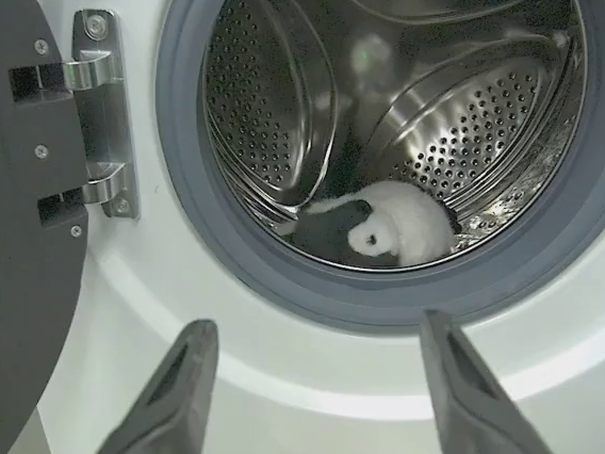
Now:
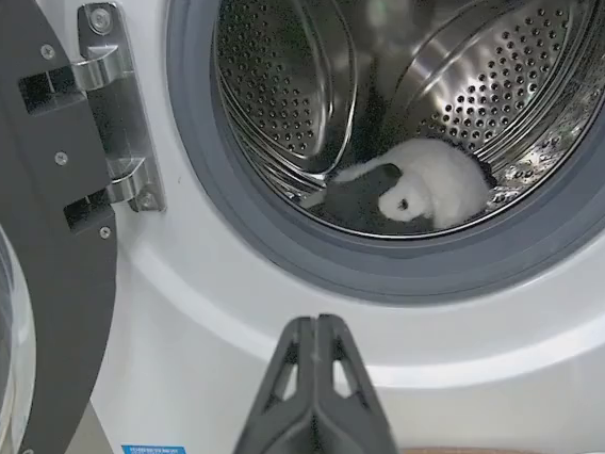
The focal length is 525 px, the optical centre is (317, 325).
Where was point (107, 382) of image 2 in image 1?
[58, 388]
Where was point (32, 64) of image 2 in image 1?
[24, 57]
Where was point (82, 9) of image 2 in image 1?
[79, 13]
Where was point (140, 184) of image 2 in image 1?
[116, 190]
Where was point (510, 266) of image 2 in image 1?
[471, 304]
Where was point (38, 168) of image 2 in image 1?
[17, 158]
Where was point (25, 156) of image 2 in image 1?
[4, 144]
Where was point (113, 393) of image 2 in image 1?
[63, 403]
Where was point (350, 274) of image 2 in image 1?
[317, 299]
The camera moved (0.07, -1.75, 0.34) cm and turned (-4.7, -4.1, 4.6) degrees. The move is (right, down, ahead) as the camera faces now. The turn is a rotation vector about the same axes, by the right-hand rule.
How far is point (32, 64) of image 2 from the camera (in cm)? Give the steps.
Same point in image 1: (24, 57)
Lens distortion: small
Without the rotation = (24, 57) rotated by (4.7, 4.1, -4.6) degrees = (38, 36)
Disparity in y = 36 - 64 = -28 px
Pixels from centre = 36 - 325 = -289 px
Depth = (focal length * move down - pixels from centre * move ahead) / disparity = (525 * (-1.75) - (-289) * 0.34) / (-28) = (-918.75 - (-98.26)) / (-28) = -820.49 / (-28) = 29.3 cm
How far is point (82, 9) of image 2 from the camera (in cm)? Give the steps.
Same point in image 1: (79, 13)
Lens distortion: too large to triangulate
Estimated depth ≈ 32.8 cm
